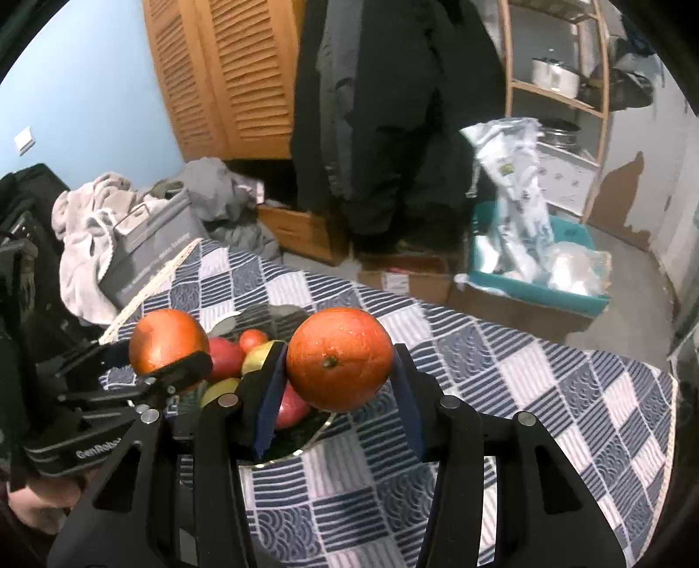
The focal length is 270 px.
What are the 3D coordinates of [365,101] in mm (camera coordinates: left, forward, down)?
(-54, 443, -356)

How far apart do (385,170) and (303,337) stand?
0.51m

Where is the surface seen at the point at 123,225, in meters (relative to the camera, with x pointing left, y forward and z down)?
(0.508, 0.480, -0.136)

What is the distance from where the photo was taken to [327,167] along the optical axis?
61.9 cm

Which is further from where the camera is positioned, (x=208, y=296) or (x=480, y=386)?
(x=208, y=296)

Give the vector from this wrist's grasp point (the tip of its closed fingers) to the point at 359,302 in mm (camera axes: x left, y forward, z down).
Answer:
(-32, 287, -7)

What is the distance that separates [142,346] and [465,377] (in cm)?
35.6

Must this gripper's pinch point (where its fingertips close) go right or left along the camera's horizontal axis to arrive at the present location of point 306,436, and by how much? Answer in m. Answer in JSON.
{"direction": "left", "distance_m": 0.035}

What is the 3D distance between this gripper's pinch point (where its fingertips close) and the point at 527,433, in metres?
0.09

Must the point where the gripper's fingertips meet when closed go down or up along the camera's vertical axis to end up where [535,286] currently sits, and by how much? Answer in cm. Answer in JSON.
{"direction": "up", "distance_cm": 2.9}

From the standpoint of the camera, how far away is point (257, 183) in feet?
3.27

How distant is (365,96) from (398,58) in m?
0.11

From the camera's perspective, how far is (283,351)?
112 millimetres

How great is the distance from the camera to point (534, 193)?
48.3 centimetres

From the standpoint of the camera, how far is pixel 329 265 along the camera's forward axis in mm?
1020

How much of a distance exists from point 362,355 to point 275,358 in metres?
0.04

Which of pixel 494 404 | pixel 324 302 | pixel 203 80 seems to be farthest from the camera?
pixel 203 80

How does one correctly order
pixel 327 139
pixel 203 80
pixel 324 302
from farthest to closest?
1. pixel 203 80
2. pixel 327 139
3. pixel 324 302

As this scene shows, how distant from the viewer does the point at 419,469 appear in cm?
24.3

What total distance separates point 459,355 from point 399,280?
1.412ft

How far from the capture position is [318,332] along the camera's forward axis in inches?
4.04

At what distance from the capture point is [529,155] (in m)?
0.44

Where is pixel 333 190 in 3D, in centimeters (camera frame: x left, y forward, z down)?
(1.3, 66.1, -23.6)

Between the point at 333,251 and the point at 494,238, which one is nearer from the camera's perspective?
the point at 494,238

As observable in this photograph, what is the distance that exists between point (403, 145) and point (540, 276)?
398mm

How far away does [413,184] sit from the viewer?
0.61 metres

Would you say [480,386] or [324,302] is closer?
[480,386]
